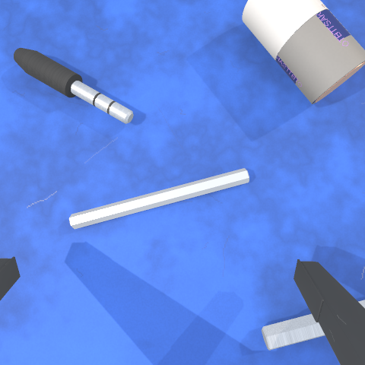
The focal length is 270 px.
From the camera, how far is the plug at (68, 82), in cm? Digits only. 12
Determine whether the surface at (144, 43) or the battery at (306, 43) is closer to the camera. battery at (306, 43)
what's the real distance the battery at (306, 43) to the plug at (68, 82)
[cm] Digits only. 10
